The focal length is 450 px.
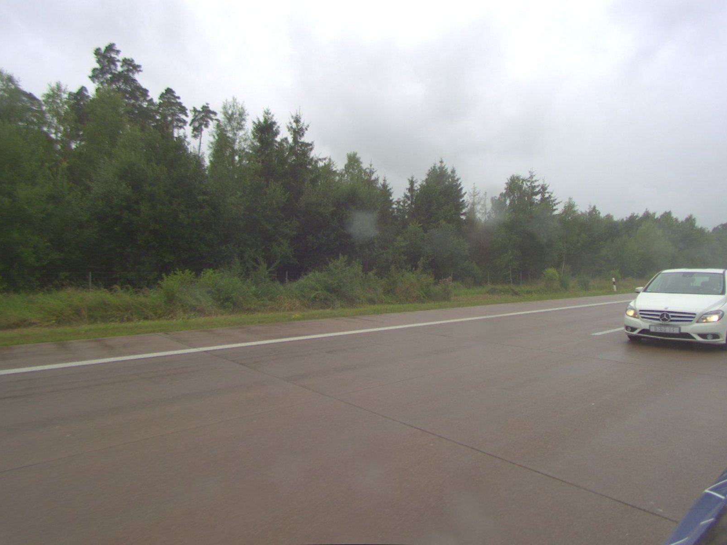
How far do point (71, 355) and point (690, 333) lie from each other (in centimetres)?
1128

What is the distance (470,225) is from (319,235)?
929 inches

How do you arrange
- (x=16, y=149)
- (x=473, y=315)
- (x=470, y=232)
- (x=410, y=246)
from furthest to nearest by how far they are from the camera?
(x=470, y=232)
(x=410, y=246)
(x=16, y=149)
(x=473, y=315)

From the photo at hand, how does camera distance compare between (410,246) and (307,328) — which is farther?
(410,246)

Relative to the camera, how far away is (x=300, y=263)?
28977mm

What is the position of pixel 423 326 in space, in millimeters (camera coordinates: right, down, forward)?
(1534, 1328, 11530)

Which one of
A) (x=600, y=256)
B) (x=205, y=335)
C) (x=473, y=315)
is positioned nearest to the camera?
(x=205, y=335)

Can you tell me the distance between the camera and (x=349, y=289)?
24530 mm

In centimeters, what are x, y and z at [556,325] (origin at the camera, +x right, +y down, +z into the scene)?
(508, 135, 1197)

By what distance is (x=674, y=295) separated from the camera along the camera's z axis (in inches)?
367

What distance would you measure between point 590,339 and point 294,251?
71.6 ft

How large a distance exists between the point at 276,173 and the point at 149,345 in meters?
22.1

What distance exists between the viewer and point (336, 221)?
91.9 ft

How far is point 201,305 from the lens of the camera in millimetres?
18669

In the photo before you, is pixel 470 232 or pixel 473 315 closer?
pixel 473 315

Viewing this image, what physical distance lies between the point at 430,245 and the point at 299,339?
31.3m

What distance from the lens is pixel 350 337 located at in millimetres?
9709

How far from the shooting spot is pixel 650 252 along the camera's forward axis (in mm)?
70649

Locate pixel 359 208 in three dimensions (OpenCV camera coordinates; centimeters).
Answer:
(-28, -410, 2995)

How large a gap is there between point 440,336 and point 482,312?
5.84 metres

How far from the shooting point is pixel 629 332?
1047 cm

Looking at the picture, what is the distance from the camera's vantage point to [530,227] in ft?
150
